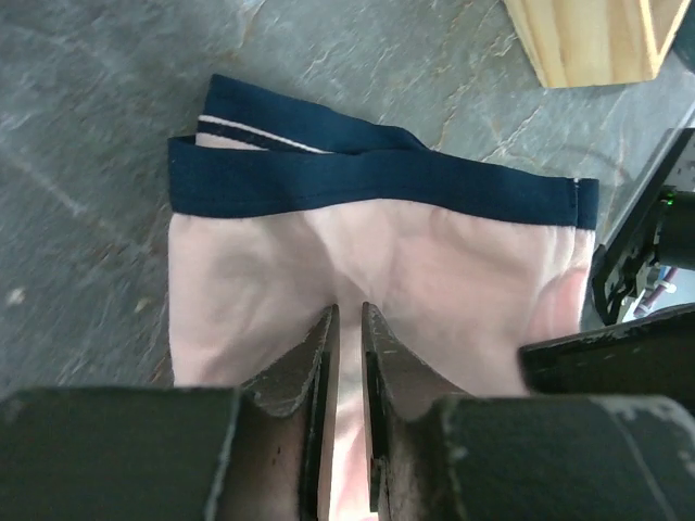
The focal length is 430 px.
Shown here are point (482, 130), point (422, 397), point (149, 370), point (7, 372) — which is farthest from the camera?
point (482, 130)

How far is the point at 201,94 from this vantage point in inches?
4.27

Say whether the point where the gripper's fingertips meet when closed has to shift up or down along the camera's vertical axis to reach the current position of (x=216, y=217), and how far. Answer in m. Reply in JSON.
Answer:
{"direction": "up", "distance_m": 0.031}

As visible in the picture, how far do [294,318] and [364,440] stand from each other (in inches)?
2.35

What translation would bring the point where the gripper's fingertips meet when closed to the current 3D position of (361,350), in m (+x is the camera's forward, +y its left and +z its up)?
(0.004, -0.004, -0.013)

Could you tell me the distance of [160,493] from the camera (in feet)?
0.097

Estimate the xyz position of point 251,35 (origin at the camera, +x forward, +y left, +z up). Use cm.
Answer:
(11.3, 2.7, 6.1)

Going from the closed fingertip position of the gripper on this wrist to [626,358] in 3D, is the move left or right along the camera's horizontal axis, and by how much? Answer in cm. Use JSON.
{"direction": "right", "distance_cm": 6.8}

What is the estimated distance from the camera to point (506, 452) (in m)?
0.031

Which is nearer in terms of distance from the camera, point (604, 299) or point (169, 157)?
point (169, 157)

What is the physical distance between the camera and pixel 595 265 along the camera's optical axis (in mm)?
311

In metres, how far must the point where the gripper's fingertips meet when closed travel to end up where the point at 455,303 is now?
0.038

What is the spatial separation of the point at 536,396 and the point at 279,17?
12.0 cm

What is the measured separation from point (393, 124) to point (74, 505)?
14.5 cm

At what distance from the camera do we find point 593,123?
0.258 meters

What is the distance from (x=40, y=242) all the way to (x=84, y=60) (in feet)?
0.135

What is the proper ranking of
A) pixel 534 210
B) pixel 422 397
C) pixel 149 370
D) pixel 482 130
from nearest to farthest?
pixel 422 397 < pixel 149 370 < pixel 534 210 < pixel 482 130

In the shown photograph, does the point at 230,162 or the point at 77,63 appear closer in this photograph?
the point at 77,63

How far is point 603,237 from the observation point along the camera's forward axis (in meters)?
0.310

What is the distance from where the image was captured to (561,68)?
0.636ft

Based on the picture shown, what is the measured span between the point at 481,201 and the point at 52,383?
0.136 m

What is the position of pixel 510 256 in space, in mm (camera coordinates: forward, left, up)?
(147, -55, 2)

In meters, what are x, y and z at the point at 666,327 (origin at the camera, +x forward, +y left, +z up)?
(0.098, -0.073, -0.015)

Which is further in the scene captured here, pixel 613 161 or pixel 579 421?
pixel 613 161

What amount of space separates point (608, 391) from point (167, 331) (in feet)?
0.379

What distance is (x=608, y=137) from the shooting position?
10.96 inches

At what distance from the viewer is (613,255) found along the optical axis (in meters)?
0.318
